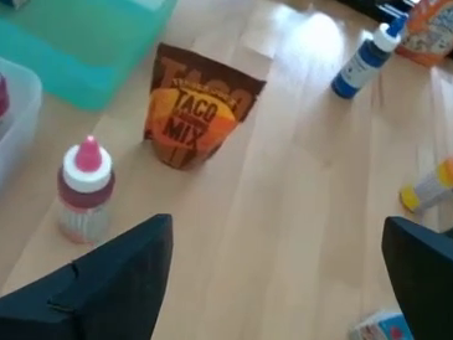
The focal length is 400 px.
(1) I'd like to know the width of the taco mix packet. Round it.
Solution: Around 7cm
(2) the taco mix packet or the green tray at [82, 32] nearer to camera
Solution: The taco mix packet
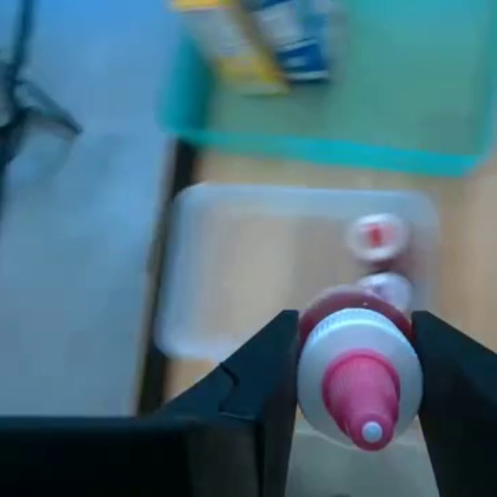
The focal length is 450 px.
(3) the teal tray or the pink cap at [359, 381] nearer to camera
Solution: The pink cap
